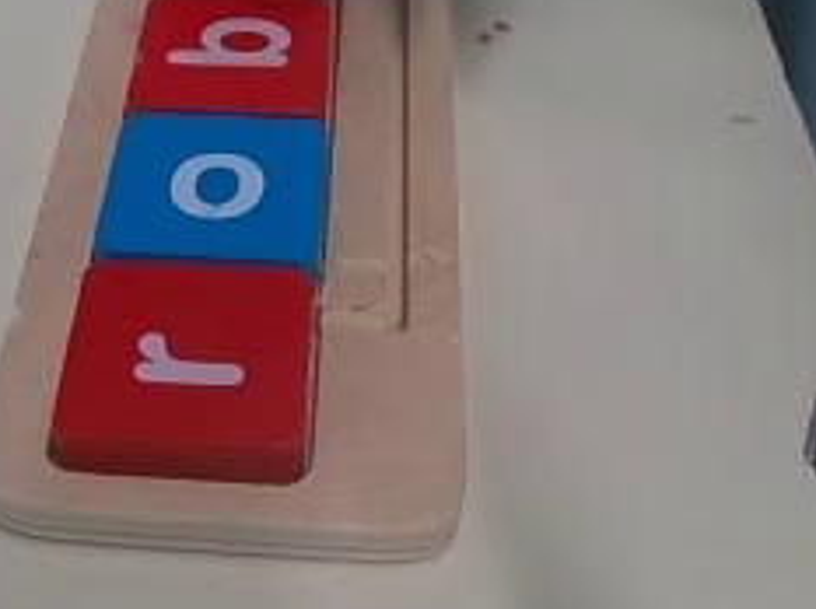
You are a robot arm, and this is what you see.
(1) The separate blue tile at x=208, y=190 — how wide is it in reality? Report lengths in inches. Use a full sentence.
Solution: In reality, the separate blue tile at x=208, y=190 is 1.2 inches wide.
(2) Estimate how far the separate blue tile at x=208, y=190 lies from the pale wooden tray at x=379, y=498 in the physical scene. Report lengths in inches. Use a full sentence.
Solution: The 3D distance between the pale wooden tray at x=379, y=498 and the separate blue tile at x=208, y=190 comes to 2.1 inches.
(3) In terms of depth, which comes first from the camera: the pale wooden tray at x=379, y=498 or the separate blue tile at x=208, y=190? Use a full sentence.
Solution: Comparing the pale wooden tray at x=379, y=498 and the separate blue tile at x=208, y=190, the smaller distance from the camera belongs to the pale wooden tray.
